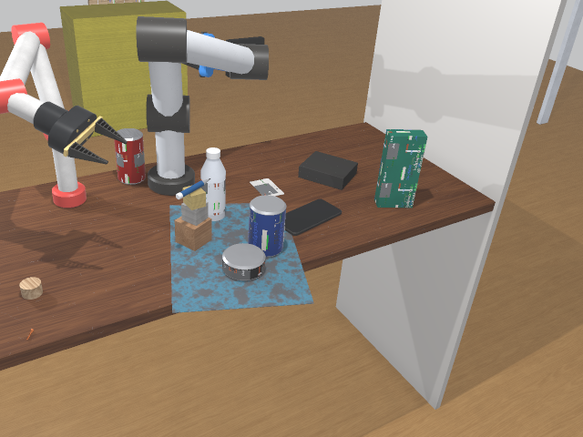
Input: Distance between the block at [192, 233] and the can at [243, 261] please
I need it in meters.
Output: 0.13
Input: How far is the cylinder at [31, 288] from the spot at [199, 339]? I need it in meters.
Output: 1.09
Input: Find the depth of the block at [192, 233]. I need it in meters.
Output: 1.19
Input: If you measured straight from the spot at [230, 202] to the spot at [209, 221] with a ruler, what would you get? I need it in meters.
Output: 0.18
Input: How far is the box at [328, 170] located from the spot at [419, 167]? I need it in meters.
Output: 0.24
Input: Compute the depth of the cylinder at [31, 288] in camera coordinates. I need it in meters.
Output: 1.05
Input: Estimate the true distance between the spot at [547, 431] and the spot at [290, 228]. I need it in meters.
Output: 1.18
